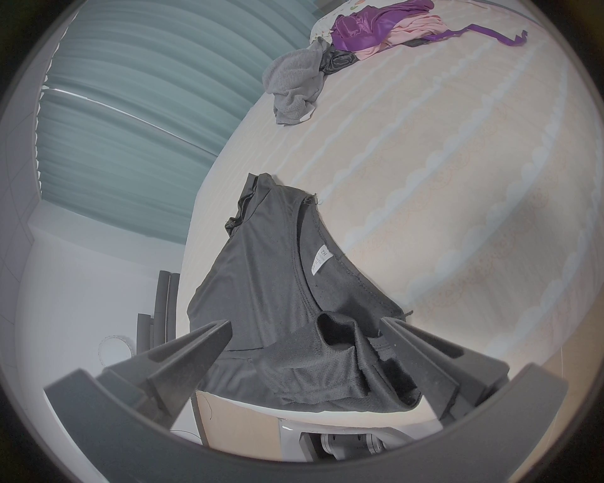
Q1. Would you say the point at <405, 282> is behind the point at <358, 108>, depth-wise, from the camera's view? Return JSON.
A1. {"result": false}

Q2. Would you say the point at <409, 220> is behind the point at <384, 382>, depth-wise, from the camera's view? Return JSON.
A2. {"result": true}

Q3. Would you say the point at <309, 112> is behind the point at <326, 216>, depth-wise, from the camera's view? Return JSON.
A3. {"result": true}

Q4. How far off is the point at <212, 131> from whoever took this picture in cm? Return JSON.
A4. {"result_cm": 118.2}

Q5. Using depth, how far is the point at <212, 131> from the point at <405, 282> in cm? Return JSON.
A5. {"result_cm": 172.0}

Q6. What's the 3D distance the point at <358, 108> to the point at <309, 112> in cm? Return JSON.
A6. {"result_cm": 13.2}

